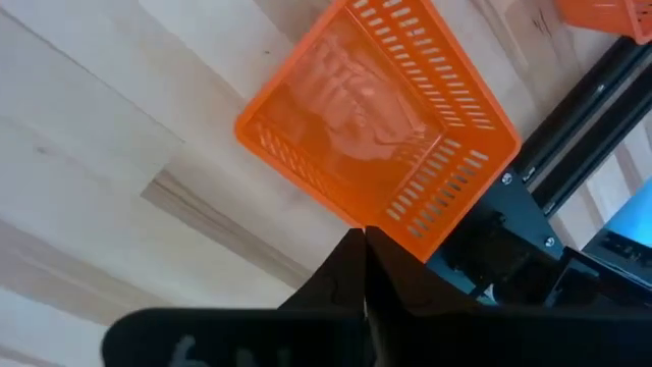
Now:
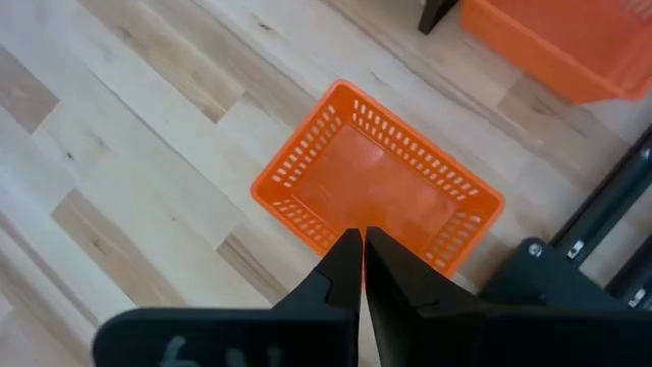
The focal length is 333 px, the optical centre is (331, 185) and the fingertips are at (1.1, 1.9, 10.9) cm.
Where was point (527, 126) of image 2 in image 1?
[522, 44]
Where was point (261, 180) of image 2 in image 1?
[247, 117]
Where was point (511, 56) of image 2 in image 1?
out of view
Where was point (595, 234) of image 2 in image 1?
[546, 160]
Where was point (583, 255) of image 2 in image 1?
[533, 177]
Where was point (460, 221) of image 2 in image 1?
[456, 153]
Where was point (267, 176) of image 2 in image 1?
[256, 111]
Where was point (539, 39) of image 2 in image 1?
out of view
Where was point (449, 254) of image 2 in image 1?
[445, 189]
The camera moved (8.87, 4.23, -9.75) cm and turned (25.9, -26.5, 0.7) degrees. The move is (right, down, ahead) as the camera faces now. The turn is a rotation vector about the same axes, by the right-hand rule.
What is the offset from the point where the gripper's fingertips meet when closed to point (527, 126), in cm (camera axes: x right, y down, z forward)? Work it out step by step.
Match in image 1: (522, 44)
Lens distortion: small
Corrected for the turn = (522, 44) rotated by (-25.9, 26.5, -0.7) degrees = (780, 172)
Parallax in x = 780 - 527 = 253 px
Pixels from centre = 780 - 331 = 449 px
Depth = (focal length * move right - pixels from centre * move ahead) / parallax = (333 * 8.87 - 449 * (-9.75)) / 253 = (2953.71 - (-4377.75)) / 253 = 7331.46 / 253 = 29.0 cm
Right of the camera = (x - centre x) * depth / focal length = (527 - 331) * 29.0 / 333 = 17.1 cm
Down from the camera = (y - centre y) * depth / focal length = (126 - 185) * 29.0 / 333 = -5.1 cm
Offset = (right, down, depth) - fingertips = (17.1, -5.1, 29.0) - (1.1, 1.9, 10.9) = (16.0, -7.0, 18.1) cm
Between the fingers? no
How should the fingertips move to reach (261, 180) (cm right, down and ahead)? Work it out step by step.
Match in image 1: (247, 117)
Lens distortion: small
Corrected for the turn = (247, 117) rotated by (-25.9, 26.5, -0.7) degrees = (407, 273)
Parallax in x = 407 - 261 = 146 px
Pixels from centre = 407 - 331 = 76 px
Depth = (focal length * move right - pixels from centre * move ahead) / parallax = (333 * 8.87 - 76 * (-9.75)) / 146 = (2953.71 - (-741)) / 146 = 3694.71 / 146 = 25.3 cm
Right of the camera = (x - centre x) * depth / focal length = (261 - 331) * 25.3 / 333 = -5.3 cm
Down from the camera = (y - centre y) * depth / focal length = (180 - 185) * 25.3 / 333 = -0.4 cm
Offset = (right, down, depth) - fingertips = (-5.3, -0.4, 25.3) - (1.1, 1.9, 10.9) = (-6.4, -2.3, 14.4) cm
Between the fingers? no
